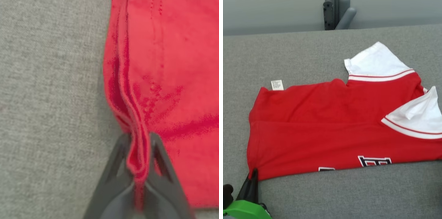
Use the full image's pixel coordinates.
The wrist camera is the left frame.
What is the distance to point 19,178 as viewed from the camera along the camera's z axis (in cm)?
9.8

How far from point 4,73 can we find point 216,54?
0.10 metres

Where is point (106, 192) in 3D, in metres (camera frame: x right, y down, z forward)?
(-0.001, 0.023, 0.076)

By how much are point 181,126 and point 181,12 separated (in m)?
0.08

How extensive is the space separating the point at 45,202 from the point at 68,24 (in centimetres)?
8.9

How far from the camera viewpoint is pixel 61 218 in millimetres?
93

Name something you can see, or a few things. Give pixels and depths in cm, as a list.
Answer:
- bunched red hem [136, 123]: 10.3 cm

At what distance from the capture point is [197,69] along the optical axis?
137 millimetres

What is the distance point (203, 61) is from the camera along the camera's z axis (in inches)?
5.57

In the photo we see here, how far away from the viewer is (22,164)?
0.329ft

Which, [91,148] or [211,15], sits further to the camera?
[211,15]

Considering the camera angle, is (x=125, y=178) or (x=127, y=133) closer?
(x=125, y=178)

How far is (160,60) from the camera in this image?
13.1cm

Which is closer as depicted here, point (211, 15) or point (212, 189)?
point (212, 189)

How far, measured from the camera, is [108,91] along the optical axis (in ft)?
0.39

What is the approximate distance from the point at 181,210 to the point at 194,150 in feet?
0.16

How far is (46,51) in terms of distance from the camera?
5.15 inches

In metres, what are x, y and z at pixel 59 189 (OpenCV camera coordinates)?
(-0.017, 0.028, 0.098)
